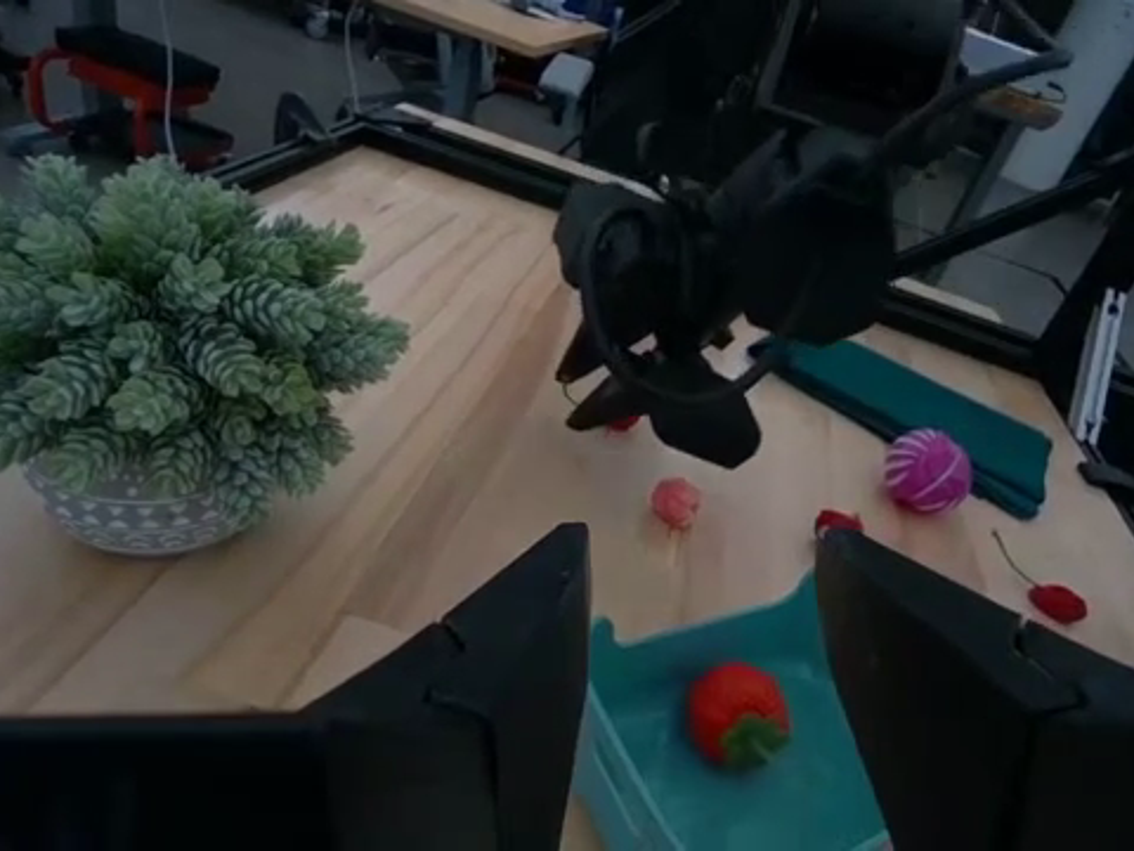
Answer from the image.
(1) how wide the large strawberry is?
A: 0.01m
B: 0.02m
C: 0.04m
Solution: C
(2) the depth at the large strawberry?
A: 0.29m
B: 0.18m
Solution: A
